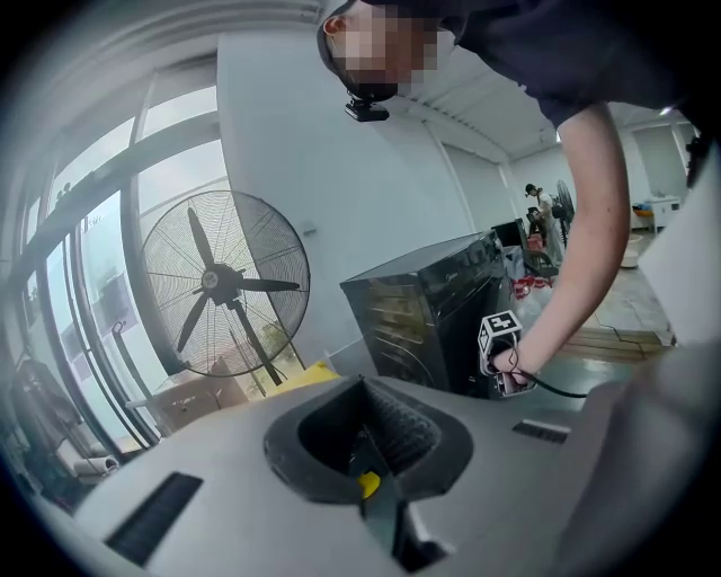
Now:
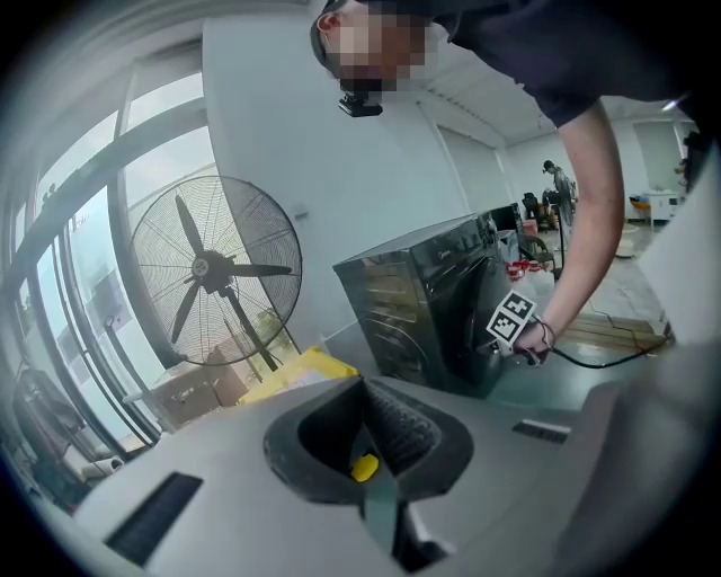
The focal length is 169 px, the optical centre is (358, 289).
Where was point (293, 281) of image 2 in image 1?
[301, 296]
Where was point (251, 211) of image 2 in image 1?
[262, 226]
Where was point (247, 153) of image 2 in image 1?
[258, 169]
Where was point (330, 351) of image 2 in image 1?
[335, 367]
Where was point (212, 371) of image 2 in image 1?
[216, 382]
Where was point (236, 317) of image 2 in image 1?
[242, 329]
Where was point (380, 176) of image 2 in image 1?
[387, 194]
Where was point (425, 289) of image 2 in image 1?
[431, 310]
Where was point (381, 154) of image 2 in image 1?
[388, 173]
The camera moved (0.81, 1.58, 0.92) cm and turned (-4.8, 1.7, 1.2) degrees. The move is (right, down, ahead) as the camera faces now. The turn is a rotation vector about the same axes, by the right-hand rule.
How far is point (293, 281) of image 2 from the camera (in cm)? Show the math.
Same point in image 1: (301, 296)
Lens distortion: small
With the camera's turn undone = (301, 296) rotated by (4.8, -1.7, -1.2) degrees = (295, 283)
Shift in x = 295 − 293 = 2 px, too small to triangulate
Depth by eye ≈ 73.4 cm
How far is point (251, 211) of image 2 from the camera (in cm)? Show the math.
Same point in image 1: (262, 226)
Lens distortion: too large to triangulate
Depth by eye ≈ 65.4 cm
